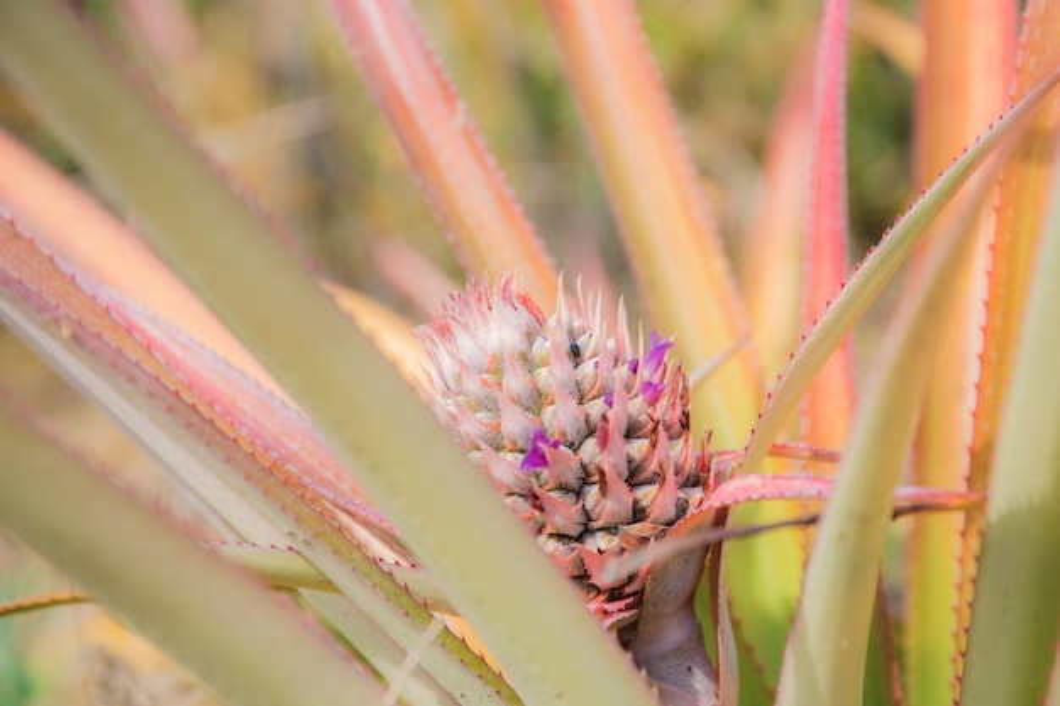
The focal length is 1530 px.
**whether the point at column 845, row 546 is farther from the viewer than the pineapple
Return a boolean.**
false

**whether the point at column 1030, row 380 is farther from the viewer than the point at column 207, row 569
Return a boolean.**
true

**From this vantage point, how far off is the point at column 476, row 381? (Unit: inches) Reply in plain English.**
Seen from the camera, the point at column 476, row 381 lies at a depth of 16.5 inches.

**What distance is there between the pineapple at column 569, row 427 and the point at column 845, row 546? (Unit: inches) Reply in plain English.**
Taking depth into account, the pineapple at column 569, row 427 and the point at column 845, row 546 are 4.0 inches apart.

